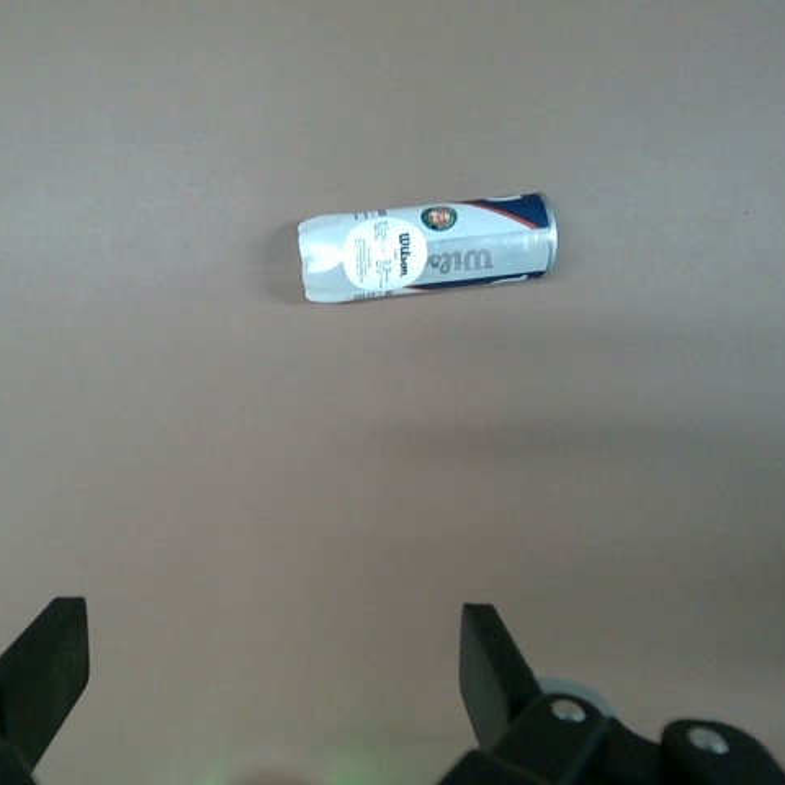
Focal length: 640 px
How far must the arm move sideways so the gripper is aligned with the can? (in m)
Right 0.094m
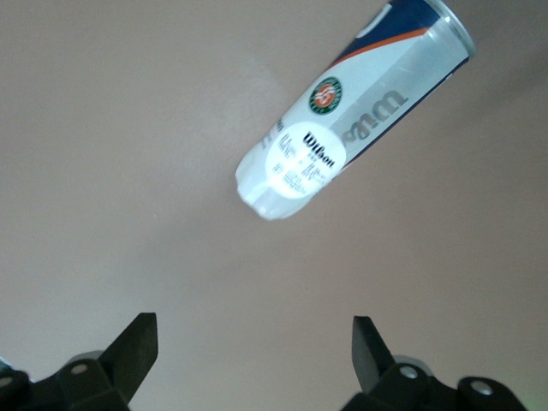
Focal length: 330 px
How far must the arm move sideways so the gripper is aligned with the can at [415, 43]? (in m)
Right 0.104m
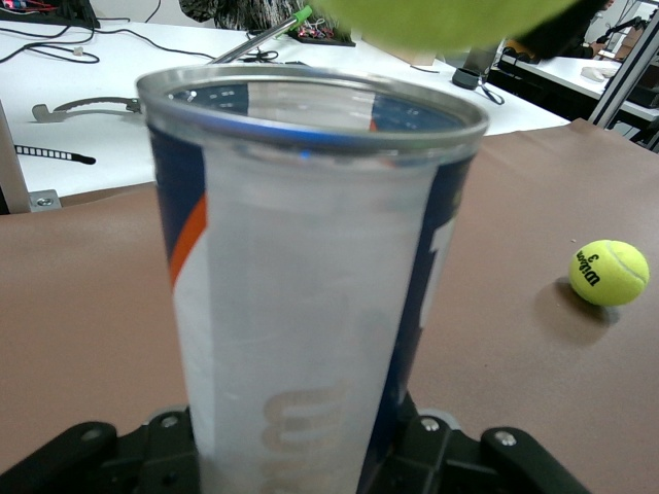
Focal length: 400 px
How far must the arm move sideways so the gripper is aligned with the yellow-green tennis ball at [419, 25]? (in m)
Right 0.036m
